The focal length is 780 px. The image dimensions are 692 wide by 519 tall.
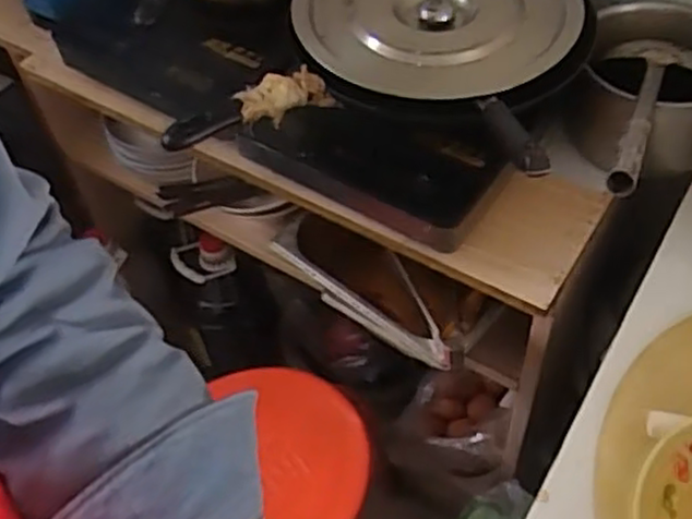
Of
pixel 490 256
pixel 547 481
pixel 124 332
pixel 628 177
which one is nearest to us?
pixel 124 332

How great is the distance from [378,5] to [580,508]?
50.9 centimetres

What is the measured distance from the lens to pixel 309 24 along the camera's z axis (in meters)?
0.770

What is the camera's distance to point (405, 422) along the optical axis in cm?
115.5

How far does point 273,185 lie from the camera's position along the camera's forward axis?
0.840 m

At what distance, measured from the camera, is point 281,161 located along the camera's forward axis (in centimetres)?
78.6

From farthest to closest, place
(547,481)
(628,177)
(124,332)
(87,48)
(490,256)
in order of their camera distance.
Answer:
(87,48) → (490,256) → (547,481) → (628,177) → (124,332)

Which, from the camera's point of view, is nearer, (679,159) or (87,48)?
(679,159)

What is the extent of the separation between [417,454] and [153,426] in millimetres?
872

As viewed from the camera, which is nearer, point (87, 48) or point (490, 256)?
point (490, 256)

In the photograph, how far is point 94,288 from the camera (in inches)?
14.41

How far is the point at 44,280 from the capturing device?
352mm

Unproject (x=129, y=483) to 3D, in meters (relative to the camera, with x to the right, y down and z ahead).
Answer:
(-0.088, 0.091, 0.329)

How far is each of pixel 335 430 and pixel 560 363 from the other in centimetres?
29.8

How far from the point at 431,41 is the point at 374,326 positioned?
0.963 ft

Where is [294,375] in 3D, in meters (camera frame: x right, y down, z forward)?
(-0.064, 0.146, 1.008)

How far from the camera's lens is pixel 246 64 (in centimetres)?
85.4

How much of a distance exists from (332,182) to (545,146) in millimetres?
230

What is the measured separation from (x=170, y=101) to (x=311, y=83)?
229 mm

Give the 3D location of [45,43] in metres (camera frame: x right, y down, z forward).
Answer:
(-0.392, -0.286, 1.026)

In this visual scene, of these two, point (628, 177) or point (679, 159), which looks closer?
point (628, 177)

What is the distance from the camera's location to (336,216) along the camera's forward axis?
0.796 meters

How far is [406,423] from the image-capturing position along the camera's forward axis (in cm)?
115.1
